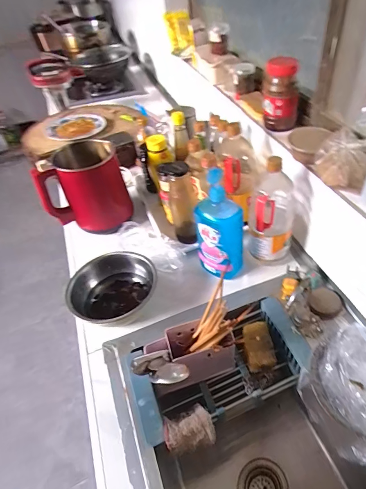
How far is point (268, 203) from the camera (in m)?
0.735
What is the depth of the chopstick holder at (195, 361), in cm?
71.1
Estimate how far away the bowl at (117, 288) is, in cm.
78.4
